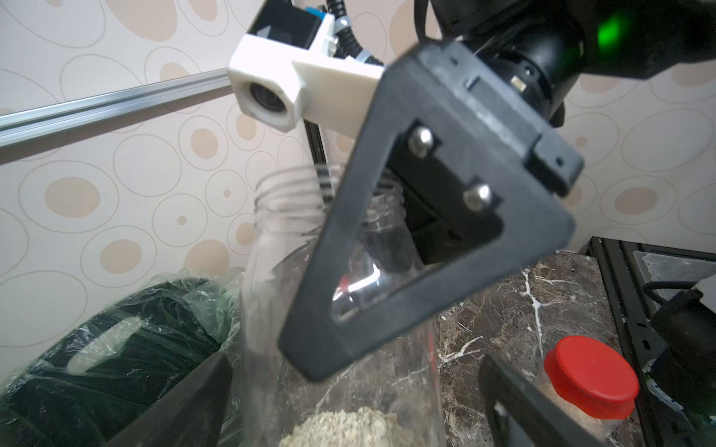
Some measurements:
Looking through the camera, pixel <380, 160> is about 6.8cm away.
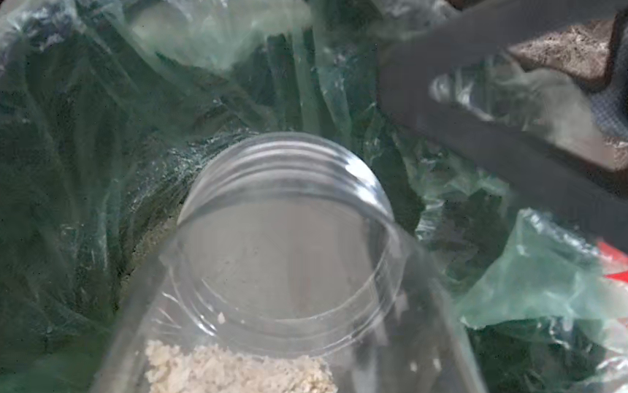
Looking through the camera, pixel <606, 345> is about 14.2cm away.
